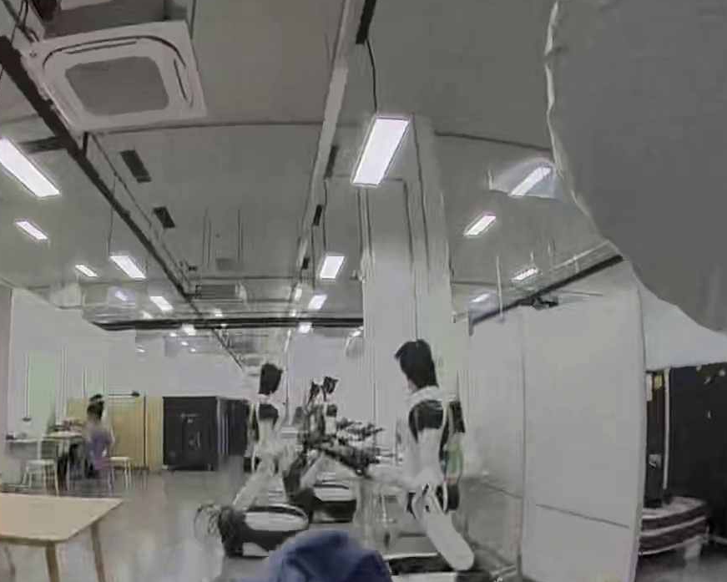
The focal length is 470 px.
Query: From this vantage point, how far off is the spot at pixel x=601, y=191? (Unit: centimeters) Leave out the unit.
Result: 104
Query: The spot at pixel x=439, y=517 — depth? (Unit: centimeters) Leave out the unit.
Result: 218
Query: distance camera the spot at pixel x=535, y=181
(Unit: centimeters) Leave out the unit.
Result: 771
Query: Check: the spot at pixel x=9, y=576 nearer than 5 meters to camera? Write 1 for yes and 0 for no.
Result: 1
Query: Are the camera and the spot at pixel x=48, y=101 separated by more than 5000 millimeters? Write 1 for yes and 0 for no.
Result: 0
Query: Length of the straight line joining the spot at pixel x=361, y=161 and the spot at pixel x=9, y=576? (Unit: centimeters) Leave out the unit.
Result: 447
